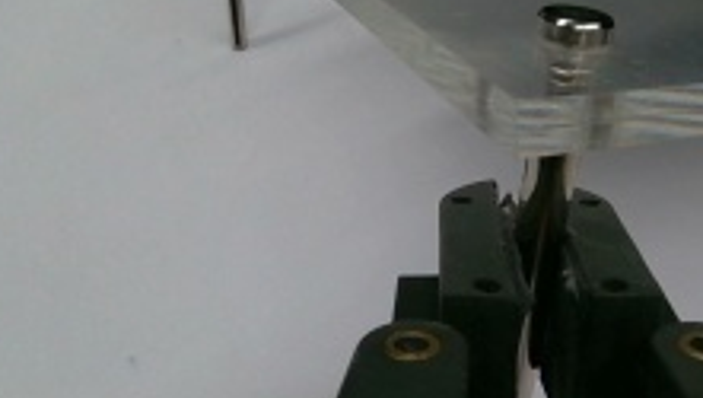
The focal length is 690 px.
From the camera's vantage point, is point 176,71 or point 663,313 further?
point 176,71

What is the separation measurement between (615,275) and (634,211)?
0.14 metres

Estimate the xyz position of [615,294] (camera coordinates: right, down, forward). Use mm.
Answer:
(31, 11, 76)

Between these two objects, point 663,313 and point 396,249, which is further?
point 396,249

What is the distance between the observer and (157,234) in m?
0.22

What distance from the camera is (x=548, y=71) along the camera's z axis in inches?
3.28

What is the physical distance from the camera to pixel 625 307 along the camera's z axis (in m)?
0.08

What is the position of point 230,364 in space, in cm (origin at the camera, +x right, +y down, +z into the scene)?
(-3.1, 4.4, 18.8)

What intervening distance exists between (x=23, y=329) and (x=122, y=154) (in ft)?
0.22

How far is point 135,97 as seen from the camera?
265 mm

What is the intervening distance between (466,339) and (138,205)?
0.17 metres

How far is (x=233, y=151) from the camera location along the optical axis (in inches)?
9.55

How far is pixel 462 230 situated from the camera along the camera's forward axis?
0.10 m

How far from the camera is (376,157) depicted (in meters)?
0.24

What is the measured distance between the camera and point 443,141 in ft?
0.79

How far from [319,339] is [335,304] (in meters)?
0.01

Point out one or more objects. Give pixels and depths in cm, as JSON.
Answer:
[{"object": "metal leg", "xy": [548, 173], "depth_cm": 9.2}, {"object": "capped stud", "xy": [570, 27], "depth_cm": 8.6}]

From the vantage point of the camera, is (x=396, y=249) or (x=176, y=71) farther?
(x=176, y=71)
